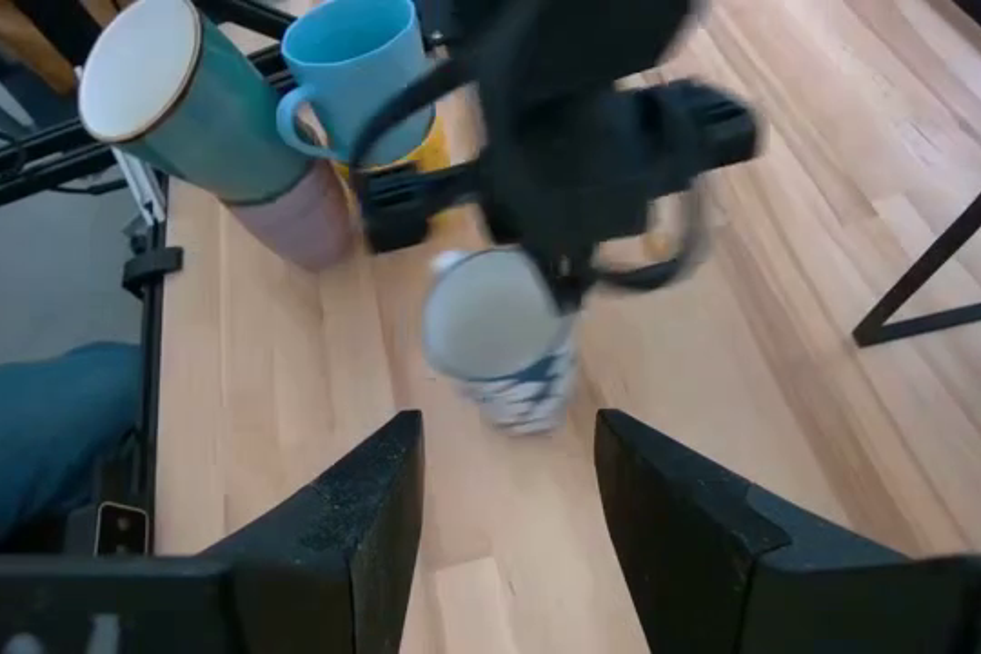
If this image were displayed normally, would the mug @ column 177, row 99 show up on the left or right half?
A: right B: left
B: left
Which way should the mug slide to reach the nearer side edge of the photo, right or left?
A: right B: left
B: left
